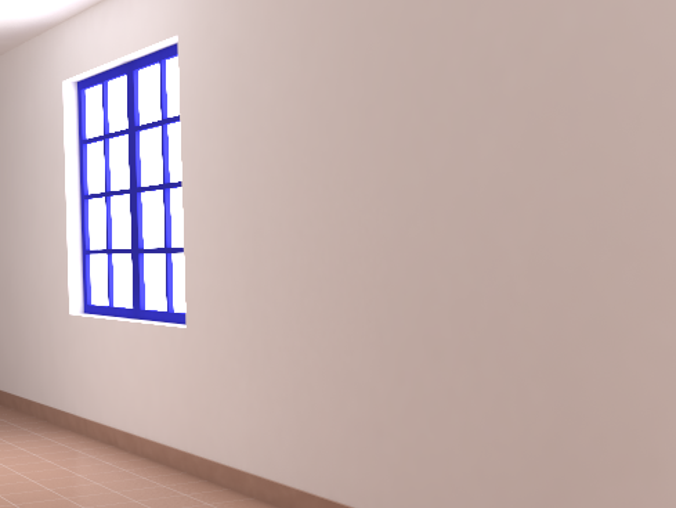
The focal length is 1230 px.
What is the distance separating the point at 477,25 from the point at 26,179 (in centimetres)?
482

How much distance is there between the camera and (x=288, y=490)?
511 cm

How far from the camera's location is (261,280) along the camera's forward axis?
5.28 metres

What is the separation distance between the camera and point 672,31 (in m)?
3.30

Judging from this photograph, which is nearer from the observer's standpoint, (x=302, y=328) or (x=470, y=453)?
(x=470, y=453)

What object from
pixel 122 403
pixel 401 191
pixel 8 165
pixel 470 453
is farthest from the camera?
pixel 8 165

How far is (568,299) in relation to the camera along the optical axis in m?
3.67

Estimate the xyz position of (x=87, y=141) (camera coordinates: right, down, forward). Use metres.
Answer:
(-1.52, -0.68, 7.33)

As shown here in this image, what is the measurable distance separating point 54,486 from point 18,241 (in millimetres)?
2982

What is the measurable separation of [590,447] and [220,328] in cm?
240

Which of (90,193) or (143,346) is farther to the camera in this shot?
(90,193)

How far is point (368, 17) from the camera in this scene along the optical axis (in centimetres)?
451

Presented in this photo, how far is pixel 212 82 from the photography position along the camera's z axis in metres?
5.63

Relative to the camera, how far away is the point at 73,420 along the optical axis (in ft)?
24.2

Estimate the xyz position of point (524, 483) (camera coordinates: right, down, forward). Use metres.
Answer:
(0.57, 0.71, 3.86)

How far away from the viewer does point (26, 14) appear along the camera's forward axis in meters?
7.07

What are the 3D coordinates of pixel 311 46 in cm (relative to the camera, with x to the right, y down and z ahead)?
(-11, -82, 486)

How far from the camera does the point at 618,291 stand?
349cm

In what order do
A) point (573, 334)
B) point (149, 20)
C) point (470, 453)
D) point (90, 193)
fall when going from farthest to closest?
point (90, 193)
point (149, 20)
point (470, 453)
point (573, 334)

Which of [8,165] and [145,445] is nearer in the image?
[145,445]

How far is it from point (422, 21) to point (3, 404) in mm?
5517

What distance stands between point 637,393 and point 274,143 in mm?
2184

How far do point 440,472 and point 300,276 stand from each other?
44.2 inches
